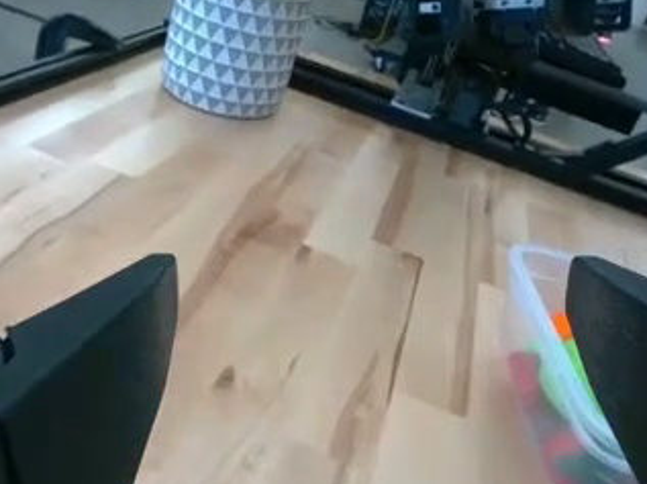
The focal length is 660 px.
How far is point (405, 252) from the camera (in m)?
0.429
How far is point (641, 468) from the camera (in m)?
0.087
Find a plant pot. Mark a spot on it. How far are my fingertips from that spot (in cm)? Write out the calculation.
Where the fingertips would meet: pixel (377, 284), depth ≈ 11.0 cm
Plant pot: pixel (235, 27), depth ≈ 56.9 cm
Forward = object depth − fingertip depth = 56.9 − 11.0 = 45.9 cm
Right of the fingertips ≈ -7.9 cm
Down from the fingertips ≈ -14.0 cm
Distance = √(forward² + right² + down²) = √(45.9² + (-7.9)² + (-14.0)²) = 48.6 cm
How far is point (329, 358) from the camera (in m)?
0.330
